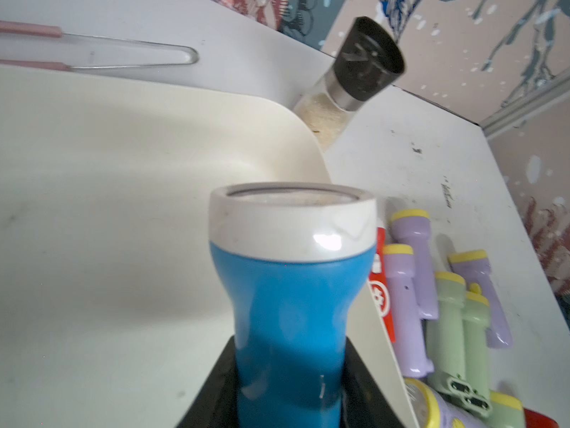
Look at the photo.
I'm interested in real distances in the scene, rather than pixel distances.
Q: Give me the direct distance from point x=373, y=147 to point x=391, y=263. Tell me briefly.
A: ~191 millimetres
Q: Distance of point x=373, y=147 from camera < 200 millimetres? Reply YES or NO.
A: NO
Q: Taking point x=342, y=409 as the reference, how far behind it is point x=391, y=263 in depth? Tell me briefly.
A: My estimate is 192 millimetres.
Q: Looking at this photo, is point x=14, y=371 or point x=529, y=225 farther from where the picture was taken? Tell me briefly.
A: Point x=529, y=225, I'd say.
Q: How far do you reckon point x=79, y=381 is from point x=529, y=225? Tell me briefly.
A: Approximately 866 millimetres.
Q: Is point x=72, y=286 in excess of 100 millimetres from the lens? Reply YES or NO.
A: YES
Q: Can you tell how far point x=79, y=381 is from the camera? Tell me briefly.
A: 147 millimetres.
